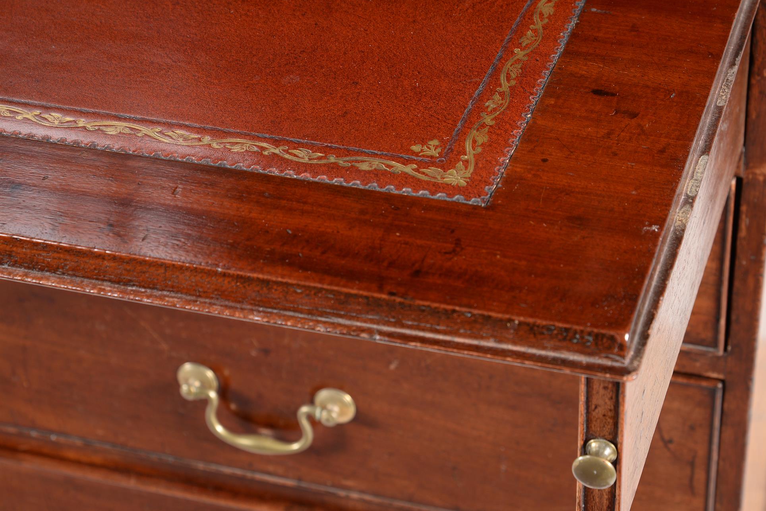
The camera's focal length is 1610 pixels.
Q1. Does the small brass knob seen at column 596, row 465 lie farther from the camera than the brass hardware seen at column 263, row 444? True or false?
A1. false

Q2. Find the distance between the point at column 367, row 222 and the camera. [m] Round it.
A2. Close to 0.88 meters.

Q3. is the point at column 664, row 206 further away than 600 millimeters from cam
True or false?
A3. true

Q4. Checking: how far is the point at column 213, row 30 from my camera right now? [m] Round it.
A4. I'd say 1.02 meters.

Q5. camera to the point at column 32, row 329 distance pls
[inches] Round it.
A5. It's 45 inches away.

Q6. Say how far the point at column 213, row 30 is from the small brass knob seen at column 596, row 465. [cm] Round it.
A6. It comes to 37 centimeters.

